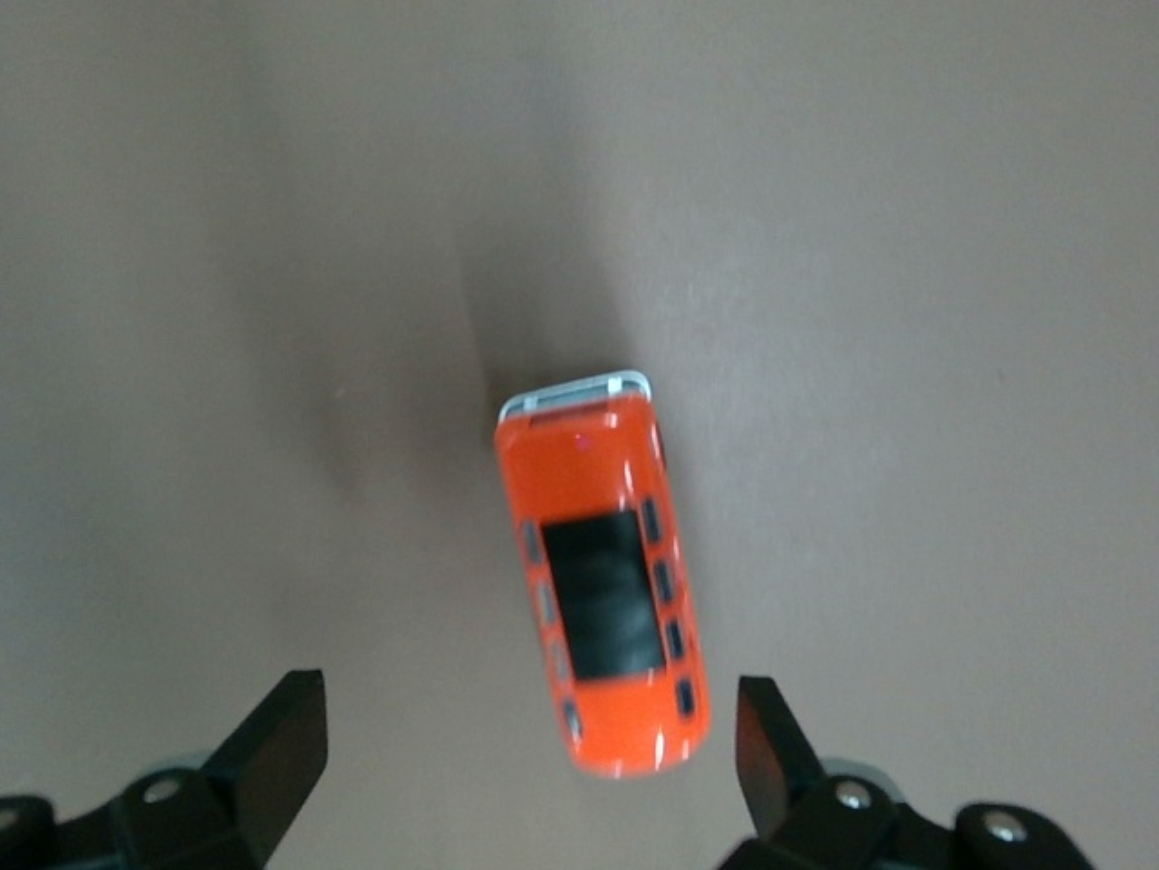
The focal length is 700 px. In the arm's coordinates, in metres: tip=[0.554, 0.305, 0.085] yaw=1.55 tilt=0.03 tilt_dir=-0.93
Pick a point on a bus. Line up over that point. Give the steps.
Bus: at (603, 589)
Spot straight below the gripper: (547, 634)
Gap right in the picture ≈ 0.016 m
Gap up in the picture ≈ 0.014 m
Picture right, in the arm's axes = (cos(yaw), sin(yaw)) = (cos(1.55), sin(1.55)) = (0.021, 1.000)
Picture up, in the arm's axes = (-sin(yaw), cos(yaw)) = (-1.000, 0.021)
Move = gap right × picture right + gap up × picture up = 0.016 × (0.021, 1.000) + 0.014 × (-1.000, 0.021) = (-0.014, 0.016) m
Target = tip + move = (0.554, 0.305) + (-0.014, 0.016) = (0.540, 0.321) m
Distance to move = √((-0.014)² + 0.016²) = 0.021 m
Lined up before moving (within 0.02 m)? 0.021 ≥ 0.02, so no
